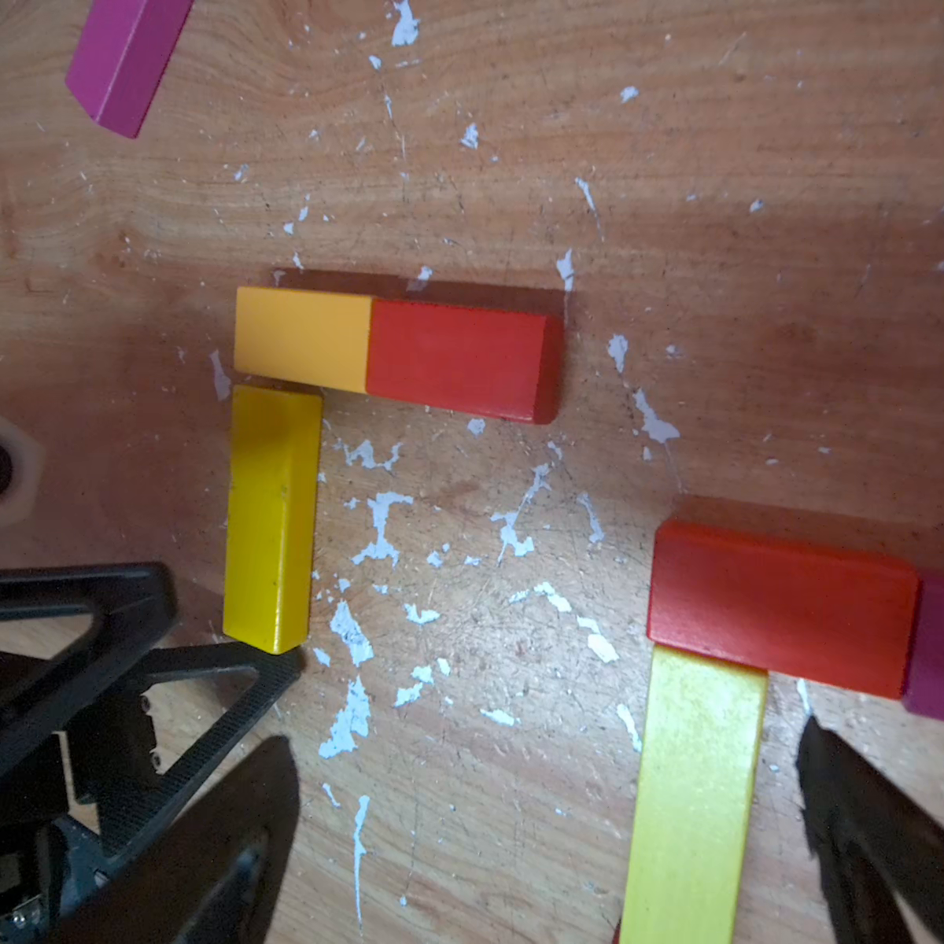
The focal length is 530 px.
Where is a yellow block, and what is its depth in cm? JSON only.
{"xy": [271, 516], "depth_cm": 19.4}
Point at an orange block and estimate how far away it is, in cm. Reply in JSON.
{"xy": [302, 337], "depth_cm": 18.0}
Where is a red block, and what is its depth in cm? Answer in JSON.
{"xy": [460, 359], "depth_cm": 15.7}
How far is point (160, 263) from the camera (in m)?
0.23
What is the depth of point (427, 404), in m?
0.16
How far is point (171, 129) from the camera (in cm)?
22.2
